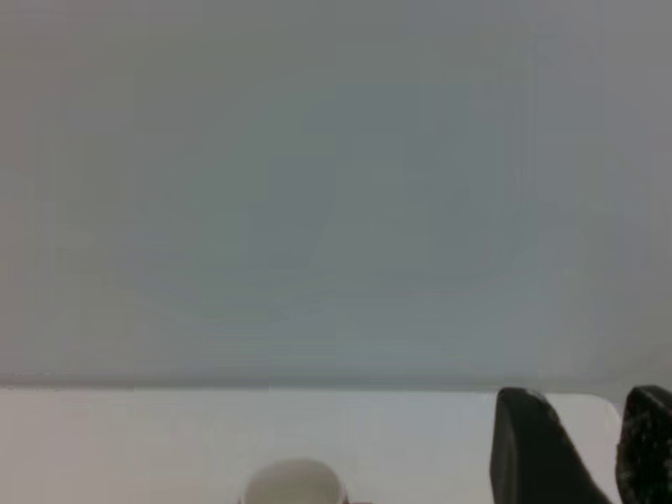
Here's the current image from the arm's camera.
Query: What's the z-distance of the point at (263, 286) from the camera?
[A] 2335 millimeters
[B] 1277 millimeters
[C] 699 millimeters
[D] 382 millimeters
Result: C
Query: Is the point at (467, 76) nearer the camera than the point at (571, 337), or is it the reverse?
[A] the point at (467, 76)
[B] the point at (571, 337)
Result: A
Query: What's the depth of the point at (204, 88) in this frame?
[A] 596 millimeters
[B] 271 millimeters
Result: A
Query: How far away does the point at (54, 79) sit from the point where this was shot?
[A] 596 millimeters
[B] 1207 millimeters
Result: A
